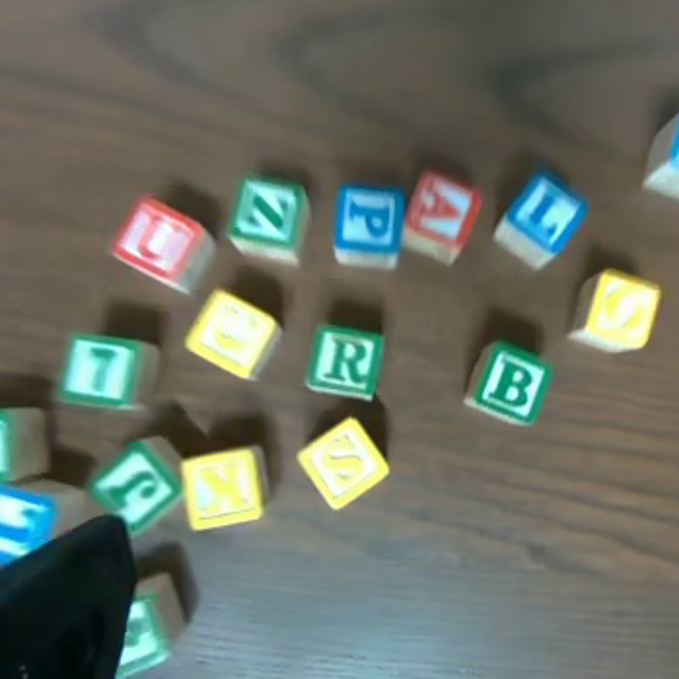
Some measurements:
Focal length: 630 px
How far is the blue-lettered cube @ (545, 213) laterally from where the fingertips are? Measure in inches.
right 2.3 in
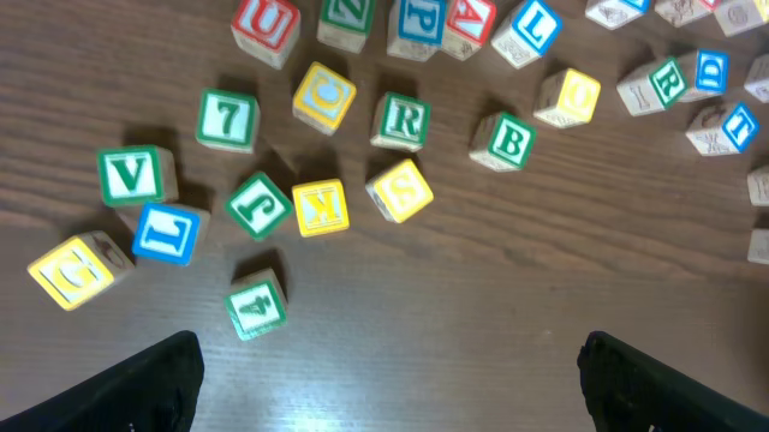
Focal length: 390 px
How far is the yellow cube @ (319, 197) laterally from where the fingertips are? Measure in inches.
left 1.6 in
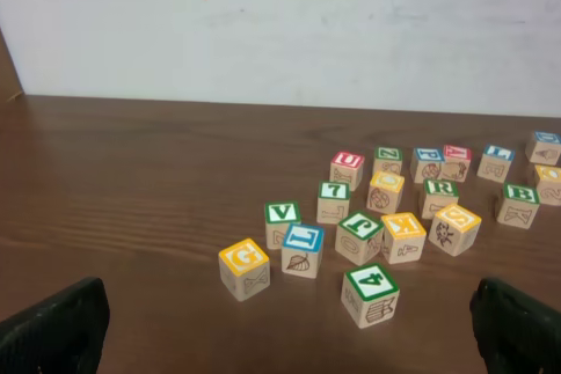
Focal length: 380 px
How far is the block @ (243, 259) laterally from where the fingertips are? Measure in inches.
left 1.3 in
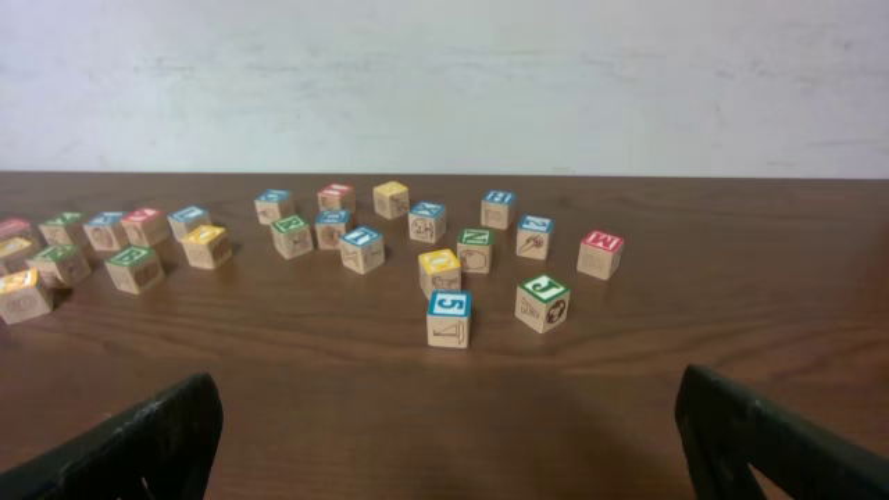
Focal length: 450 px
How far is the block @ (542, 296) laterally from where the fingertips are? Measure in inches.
right 3.0 in
